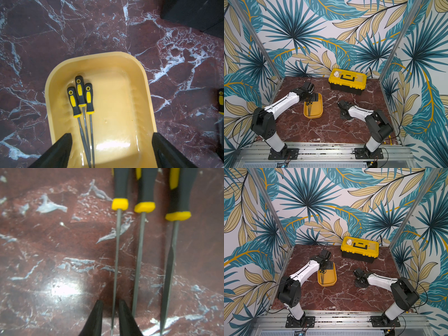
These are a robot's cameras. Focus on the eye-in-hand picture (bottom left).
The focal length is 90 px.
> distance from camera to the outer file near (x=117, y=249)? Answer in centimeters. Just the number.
8.7
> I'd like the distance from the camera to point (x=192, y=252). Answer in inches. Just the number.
3.7
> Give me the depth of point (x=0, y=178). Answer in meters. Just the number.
0.075
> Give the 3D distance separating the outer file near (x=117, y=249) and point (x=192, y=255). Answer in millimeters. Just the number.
75
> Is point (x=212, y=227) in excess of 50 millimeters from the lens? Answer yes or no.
yes
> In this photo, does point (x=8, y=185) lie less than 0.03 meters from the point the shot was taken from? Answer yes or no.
no
